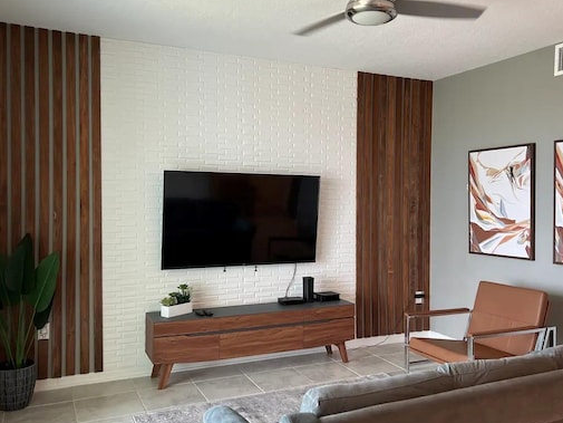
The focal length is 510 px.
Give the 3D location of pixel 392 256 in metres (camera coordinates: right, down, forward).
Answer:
(1.20, 0.48, 5.45)

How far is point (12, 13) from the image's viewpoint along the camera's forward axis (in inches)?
147

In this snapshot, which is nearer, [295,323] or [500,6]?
[500,6]

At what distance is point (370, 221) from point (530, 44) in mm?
2206

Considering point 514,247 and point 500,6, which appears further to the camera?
point 514,247

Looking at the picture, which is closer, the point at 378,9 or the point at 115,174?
the point at 378,9

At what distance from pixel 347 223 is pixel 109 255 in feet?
7.55

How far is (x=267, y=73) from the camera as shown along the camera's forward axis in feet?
15.9

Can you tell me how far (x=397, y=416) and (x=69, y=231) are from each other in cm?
331

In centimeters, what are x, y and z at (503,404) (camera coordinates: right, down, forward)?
(80, 69, 182)

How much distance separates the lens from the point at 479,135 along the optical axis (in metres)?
4.99

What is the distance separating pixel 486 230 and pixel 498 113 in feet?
3.68

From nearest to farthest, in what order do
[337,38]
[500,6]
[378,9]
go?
[378,9] < [500,6] < [337,38]

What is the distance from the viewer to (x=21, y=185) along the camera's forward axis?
4021 millimetres

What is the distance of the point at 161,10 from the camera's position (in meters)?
3.60

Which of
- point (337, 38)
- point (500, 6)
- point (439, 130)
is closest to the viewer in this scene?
point (500, 6)

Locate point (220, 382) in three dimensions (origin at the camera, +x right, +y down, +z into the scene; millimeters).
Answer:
(-509, 1423, 4325)

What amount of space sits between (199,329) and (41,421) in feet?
4.05

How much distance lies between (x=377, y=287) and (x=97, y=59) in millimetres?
3421

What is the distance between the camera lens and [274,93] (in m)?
4.90

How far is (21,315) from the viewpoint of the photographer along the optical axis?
12.7ft

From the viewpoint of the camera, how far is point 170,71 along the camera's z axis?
4.48 metres

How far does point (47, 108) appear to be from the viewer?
13.4ft
